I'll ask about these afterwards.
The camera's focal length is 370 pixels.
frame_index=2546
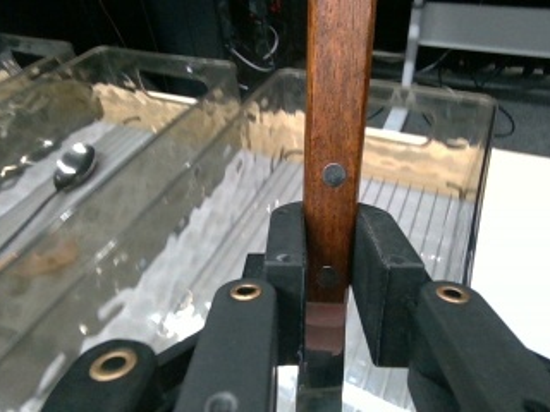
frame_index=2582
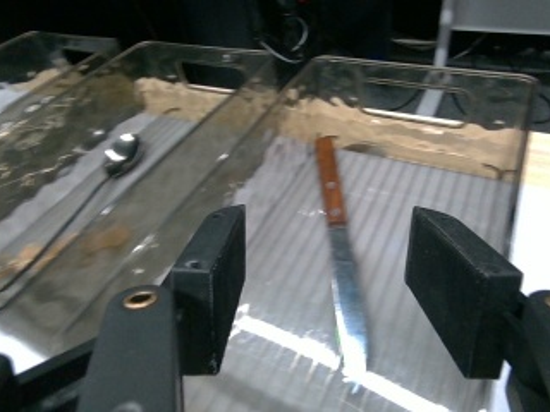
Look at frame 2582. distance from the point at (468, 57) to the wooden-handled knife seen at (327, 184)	173 cm
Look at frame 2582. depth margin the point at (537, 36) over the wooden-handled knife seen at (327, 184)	124 cm
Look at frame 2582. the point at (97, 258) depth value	21 cm
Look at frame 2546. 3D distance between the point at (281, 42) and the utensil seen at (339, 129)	166 cm
